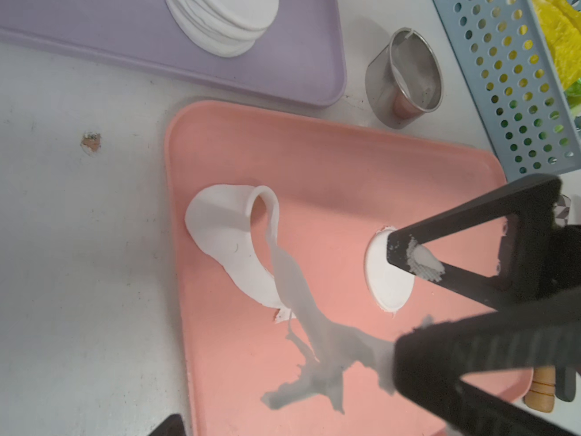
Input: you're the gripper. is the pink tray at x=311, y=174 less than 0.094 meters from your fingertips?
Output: no
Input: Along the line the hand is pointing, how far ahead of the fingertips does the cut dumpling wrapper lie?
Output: ~0.164 meters
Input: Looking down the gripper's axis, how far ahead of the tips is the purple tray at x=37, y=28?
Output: ~0.140 meters
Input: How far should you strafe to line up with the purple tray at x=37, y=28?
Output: left by 0.146 meters
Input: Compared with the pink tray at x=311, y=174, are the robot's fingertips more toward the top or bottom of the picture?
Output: bottom
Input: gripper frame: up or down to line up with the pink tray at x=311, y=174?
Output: up
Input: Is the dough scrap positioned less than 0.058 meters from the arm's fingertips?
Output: no
